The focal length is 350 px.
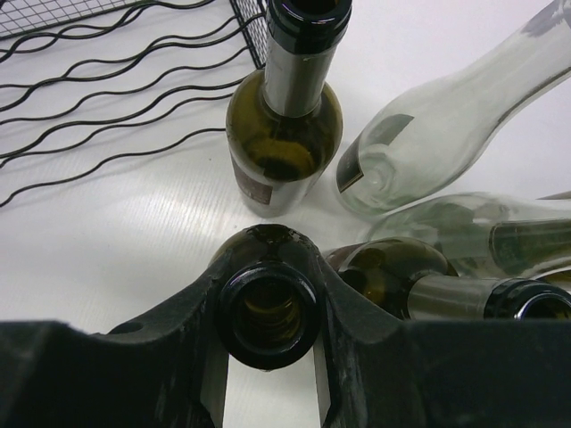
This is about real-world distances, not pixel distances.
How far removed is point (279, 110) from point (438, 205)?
0.16 metres

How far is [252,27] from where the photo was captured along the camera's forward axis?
42.6 cm

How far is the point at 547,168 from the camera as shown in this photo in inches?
17.29

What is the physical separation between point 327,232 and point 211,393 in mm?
312

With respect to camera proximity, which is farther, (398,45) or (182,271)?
(398,45)

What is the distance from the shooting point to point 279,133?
0.19 m

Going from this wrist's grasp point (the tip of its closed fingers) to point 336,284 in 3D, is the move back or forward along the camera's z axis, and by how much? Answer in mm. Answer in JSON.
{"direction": "back", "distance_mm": 41}

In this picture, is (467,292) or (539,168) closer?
(467,292)

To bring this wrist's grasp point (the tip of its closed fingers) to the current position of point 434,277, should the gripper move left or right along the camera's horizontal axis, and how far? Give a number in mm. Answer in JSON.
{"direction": "right", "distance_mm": 76}

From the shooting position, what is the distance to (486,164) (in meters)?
0.43

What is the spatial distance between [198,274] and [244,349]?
0.28 m

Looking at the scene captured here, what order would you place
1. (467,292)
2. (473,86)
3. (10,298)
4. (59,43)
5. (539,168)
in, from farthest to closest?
1. (539,168)
2. (59,43)
3. (10,298)
4. (473,86)
5. (467,292)

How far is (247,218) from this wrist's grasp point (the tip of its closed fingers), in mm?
248

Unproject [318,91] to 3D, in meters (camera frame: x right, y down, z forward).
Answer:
(0.014, -0.058, 0.163)

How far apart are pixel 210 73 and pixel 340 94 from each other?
0.16 m

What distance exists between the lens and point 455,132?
220 mm

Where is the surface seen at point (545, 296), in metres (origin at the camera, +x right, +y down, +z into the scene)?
(0.079, 0.025, 0.106)

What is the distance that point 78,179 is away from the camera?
38.2cm

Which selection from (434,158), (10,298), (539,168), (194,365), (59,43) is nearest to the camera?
(194,365)

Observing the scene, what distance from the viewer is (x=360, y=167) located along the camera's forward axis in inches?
11.92

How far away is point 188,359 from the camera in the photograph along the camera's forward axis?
0.07 m

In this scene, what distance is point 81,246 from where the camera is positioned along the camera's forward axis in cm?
37.2

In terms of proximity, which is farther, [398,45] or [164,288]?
[398,45]

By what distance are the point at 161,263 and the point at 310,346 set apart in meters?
0.30

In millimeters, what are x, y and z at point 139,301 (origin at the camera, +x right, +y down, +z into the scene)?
(-158, 91, 370)

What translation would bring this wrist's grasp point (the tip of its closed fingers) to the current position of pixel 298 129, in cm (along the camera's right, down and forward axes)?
(1.2, -6.7, 4.3)

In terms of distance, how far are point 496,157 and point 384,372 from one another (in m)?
0.47
